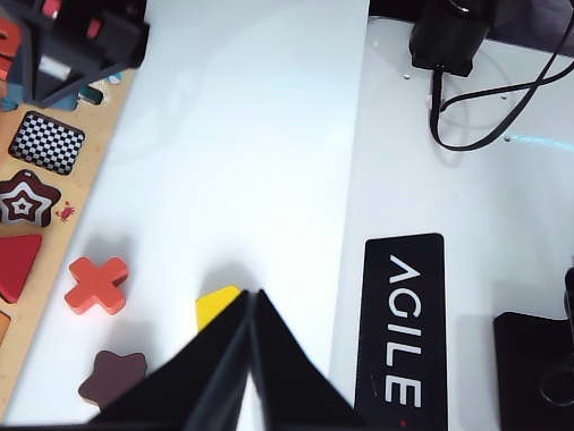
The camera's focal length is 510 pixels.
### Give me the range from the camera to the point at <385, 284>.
Depth: 19.7 inches.

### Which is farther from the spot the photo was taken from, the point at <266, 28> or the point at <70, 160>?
The point at <266, 28> is further.

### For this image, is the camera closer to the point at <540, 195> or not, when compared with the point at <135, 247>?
No.

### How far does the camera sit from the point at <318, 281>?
Roughly 16.6 inches from the viewpoint.

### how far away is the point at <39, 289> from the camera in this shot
It's roughly 14.2 inches from the lens.

